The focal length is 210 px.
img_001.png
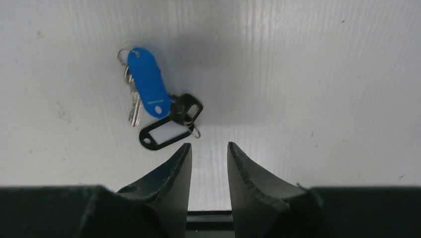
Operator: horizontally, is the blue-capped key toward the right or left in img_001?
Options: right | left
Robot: left
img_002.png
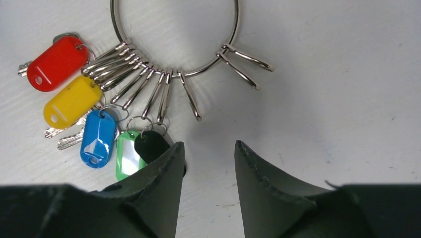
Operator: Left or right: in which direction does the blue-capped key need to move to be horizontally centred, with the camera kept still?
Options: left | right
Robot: right
